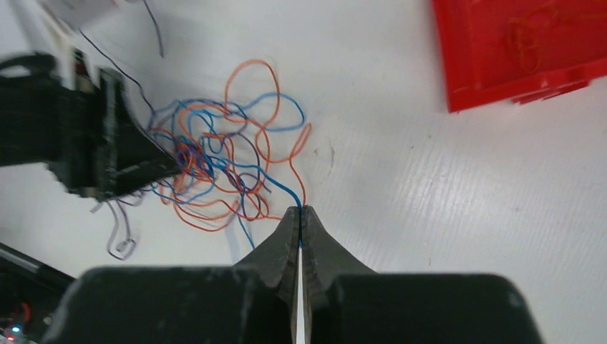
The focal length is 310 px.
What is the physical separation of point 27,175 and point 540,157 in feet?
1.815

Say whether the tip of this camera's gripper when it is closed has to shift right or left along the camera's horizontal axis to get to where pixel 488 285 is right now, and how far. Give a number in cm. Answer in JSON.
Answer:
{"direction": "right", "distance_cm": 2.1}

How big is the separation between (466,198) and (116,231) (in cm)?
37.0

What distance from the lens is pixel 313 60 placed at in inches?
11.34

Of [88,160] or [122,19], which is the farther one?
[122,19]

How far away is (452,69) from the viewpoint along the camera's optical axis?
227mm

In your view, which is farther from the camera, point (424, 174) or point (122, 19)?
point (122, 19)

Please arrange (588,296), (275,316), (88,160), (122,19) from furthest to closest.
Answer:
(122,19), (588,296), (88,160), (275,316)

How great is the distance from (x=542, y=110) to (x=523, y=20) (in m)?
0.073

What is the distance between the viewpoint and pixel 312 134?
0.292 metres

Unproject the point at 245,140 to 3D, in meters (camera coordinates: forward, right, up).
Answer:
(0.309, -0.055, 0.032)

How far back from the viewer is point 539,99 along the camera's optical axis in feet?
0.795

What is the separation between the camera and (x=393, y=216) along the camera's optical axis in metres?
0.278

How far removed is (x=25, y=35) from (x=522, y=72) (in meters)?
0.519

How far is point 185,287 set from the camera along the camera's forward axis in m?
0.032

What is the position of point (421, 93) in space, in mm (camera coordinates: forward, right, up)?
(266, 106, 68)

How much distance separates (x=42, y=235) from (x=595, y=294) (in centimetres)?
58.1

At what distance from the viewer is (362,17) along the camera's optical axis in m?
0.275

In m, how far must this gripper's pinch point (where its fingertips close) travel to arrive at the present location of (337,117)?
0.156

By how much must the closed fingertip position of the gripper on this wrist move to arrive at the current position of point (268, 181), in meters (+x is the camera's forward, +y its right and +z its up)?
(0.156, -0.030, 0.008)

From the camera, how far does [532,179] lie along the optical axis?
248mm

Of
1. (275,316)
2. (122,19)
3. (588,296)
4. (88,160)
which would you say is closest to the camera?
(275,316)

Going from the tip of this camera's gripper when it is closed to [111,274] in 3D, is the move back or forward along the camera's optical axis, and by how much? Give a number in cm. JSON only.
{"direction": "back", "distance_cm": 11.6}

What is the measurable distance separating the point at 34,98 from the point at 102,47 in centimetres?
17.2

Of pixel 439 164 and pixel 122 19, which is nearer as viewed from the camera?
pixel 439 164

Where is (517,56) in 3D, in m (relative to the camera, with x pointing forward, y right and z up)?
(0.244, 0.175, 0.093)

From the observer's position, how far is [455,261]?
0.876ft
